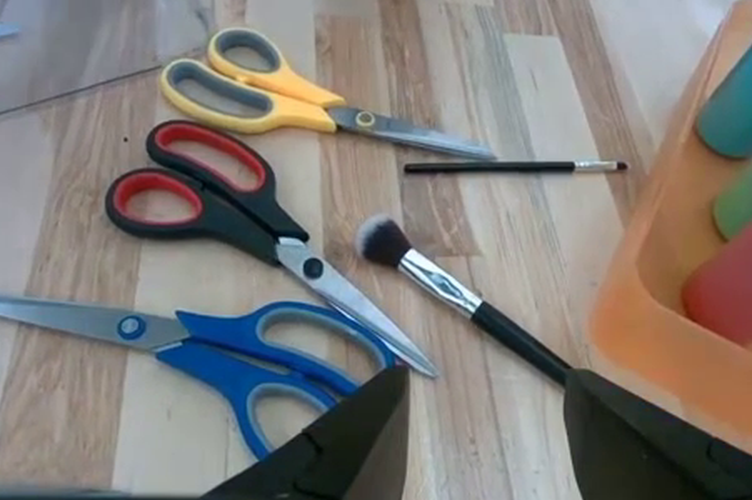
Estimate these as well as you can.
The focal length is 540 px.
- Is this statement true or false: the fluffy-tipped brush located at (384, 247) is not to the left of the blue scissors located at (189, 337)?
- True.
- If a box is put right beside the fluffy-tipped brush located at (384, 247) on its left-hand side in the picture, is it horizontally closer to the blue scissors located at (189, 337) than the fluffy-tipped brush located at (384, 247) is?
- Yes.
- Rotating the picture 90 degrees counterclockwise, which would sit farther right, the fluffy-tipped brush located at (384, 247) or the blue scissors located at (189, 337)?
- The blue scissors.
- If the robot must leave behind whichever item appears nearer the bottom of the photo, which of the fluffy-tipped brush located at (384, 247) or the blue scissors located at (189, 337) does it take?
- The fluffy-tipped brush.
